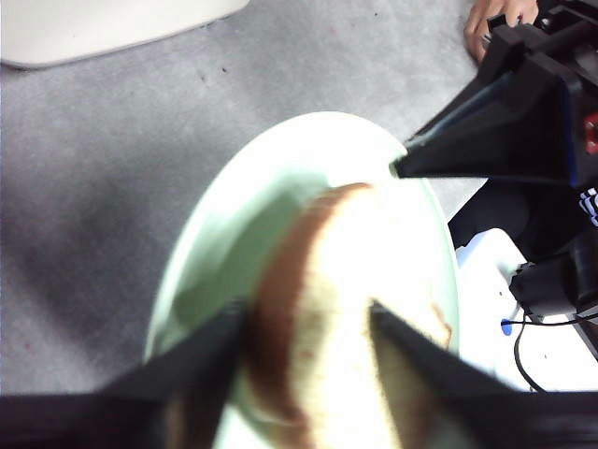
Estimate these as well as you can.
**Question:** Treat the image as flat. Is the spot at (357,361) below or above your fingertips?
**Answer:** below

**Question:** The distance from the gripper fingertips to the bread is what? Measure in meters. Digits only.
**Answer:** 0.023

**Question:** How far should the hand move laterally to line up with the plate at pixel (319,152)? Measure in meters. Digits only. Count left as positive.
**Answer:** -0.006

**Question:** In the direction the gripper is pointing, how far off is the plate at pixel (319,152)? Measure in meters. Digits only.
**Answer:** 0.062

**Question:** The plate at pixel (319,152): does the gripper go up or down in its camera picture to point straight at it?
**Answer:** up

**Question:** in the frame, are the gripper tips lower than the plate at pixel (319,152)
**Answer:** yes

